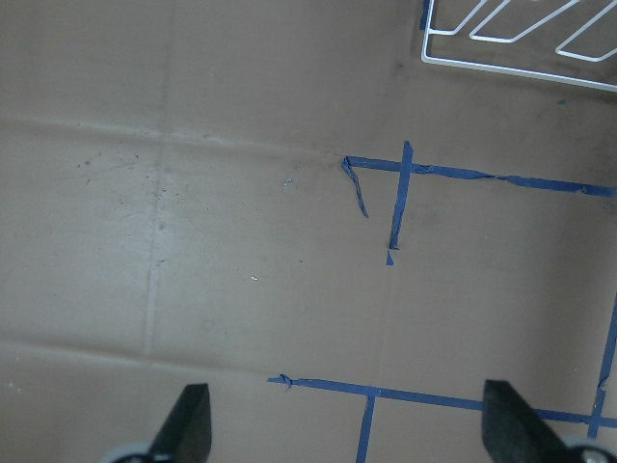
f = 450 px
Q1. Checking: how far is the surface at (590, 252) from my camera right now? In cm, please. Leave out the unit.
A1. 45.9

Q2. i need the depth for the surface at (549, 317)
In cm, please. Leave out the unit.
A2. 46.7

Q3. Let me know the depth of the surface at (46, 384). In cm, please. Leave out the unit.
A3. 49.6

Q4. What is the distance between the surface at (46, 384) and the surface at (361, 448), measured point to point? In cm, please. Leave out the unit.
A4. 35.5

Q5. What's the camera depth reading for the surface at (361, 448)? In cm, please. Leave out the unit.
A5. 49.0

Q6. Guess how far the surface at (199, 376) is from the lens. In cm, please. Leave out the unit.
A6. 48.8

